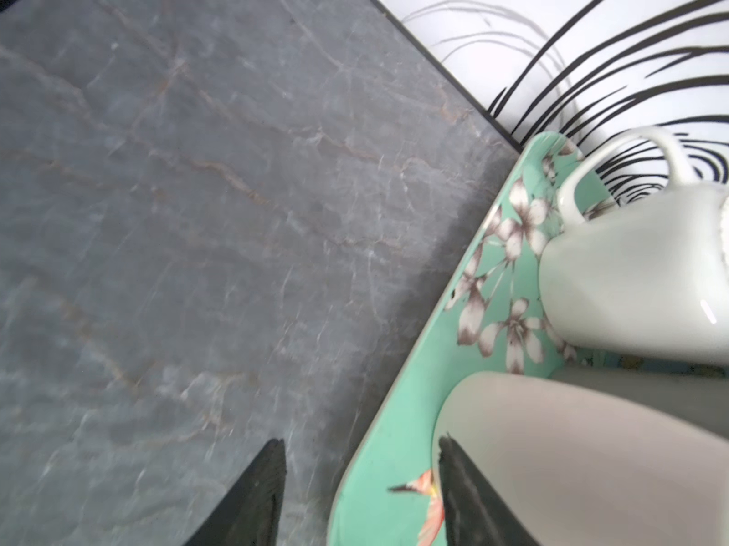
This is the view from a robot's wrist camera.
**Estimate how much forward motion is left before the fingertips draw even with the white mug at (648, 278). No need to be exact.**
3 inches

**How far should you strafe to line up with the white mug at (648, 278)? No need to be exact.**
Right 5 inches

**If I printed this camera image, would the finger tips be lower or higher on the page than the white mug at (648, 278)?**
Lower

